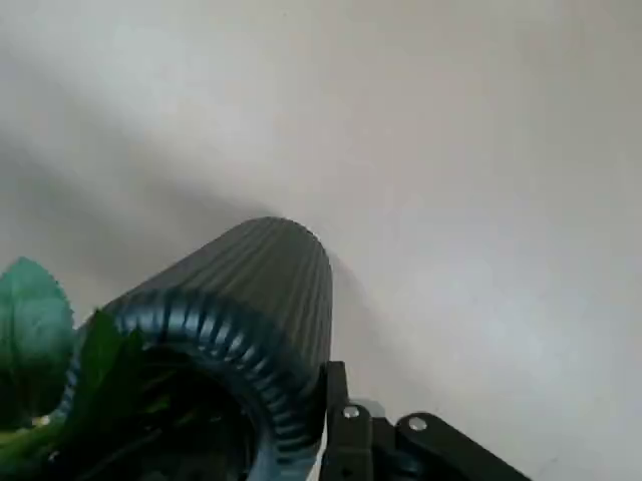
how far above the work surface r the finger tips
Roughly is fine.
191 mm
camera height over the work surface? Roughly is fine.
346 mm
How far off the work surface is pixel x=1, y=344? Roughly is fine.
255 mm
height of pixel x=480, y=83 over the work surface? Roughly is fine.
0 mm
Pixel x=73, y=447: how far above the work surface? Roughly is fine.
255 mm
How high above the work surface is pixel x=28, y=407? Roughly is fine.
254 mm
